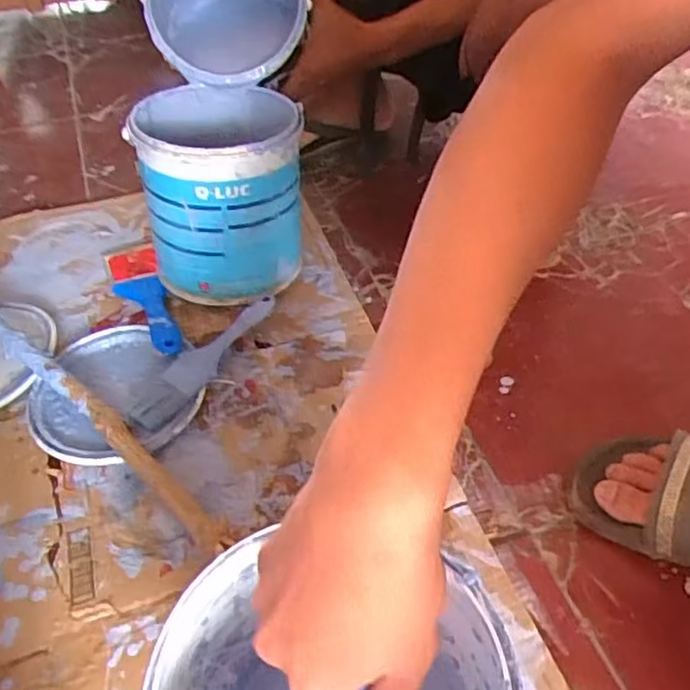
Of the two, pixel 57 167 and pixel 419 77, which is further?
pixel 57 167

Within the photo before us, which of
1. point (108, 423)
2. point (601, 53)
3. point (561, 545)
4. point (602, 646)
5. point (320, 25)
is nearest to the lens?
point (601, 53)

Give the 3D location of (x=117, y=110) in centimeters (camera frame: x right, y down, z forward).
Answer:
(-40.4, -41.8, 116.4)

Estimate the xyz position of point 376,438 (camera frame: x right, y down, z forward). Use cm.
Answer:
(1.2, 3.6, 24.8)

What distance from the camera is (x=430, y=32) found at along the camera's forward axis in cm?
78.1

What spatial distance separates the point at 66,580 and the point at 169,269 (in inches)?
13.78

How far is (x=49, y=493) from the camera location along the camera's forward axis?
0.61 metres

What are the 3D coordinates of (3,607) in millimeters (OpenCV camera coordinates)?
(-279, 215, 536)

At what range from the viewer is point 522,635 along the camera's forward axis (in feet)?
1.65

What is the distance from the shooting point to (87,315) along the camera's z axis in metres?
0.78

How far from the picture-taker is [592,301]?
0.76m

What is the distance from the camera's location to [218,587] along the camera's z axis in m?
0.37

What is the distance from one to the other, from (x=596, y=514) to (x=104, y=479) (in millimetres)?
445

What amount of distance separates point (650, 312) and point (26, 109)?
1.15 metres

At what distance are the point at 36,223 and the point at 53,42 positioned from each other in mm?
741

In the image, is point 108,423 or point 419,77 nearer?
point 108,423

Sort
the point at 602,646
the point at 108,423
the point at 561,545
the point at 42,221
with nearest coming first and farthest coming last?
the point at 602,646
the point at 561,545
the point at 108,423
the point at 42,221

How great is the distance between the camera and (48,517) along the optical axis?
1.944ft

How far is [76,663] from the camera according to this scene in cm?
50.0

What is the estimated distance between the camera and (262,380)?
69.8 cm

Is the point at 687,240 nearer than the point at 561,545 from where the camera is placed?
No

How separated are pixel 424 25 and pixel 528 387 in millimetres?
445

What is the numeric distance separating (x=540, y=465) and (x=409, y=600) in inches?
15.90
